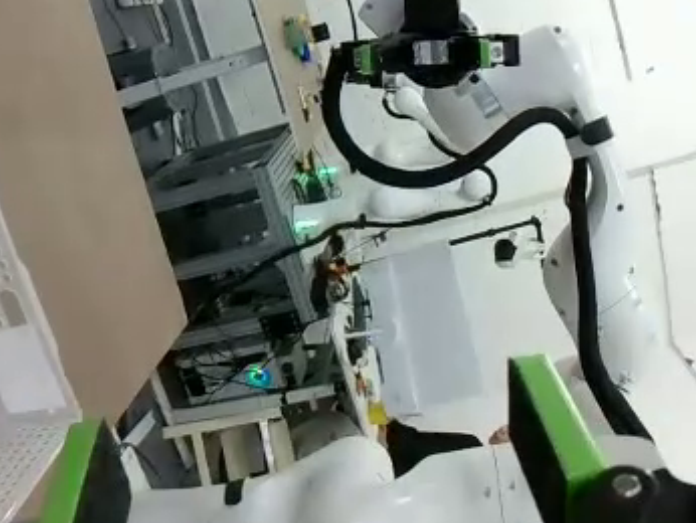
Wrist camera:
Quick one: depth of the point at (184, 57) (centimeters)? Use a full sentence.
Relative to the camera, the point at (184, 57) sits at a depth of 360 cm.
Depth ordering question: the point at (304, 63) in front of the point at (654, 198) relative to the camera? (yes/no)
yes
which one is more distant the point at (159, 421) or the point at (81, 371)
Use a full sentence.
Looking at the point at (159, 421) and the point at (81, 371), the one further back is the point at (159, 421).
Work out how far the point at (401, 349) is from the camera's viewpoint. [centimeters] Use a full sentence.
The camera sees the point at (401, 349) at a depth of 241 cm.
